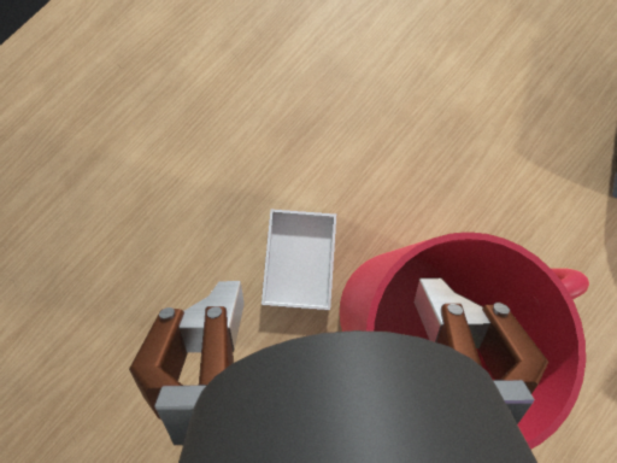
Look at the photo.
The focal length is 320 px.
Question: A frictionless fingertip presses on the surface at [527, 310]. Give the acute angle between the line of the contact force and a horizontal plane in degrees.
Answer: 0°.

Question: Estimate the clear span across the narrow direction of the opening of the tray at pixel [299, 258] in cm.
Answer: 5 centimeters.

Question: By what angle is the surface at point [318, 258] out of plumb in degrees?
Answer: 90°.

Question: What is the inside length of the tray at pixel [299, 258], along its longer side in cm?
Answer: 7 centimeters.

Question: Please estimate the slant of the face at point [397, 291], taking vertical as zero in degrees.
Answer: 90°.

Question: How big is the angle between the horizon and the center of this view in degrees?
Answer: 82°.

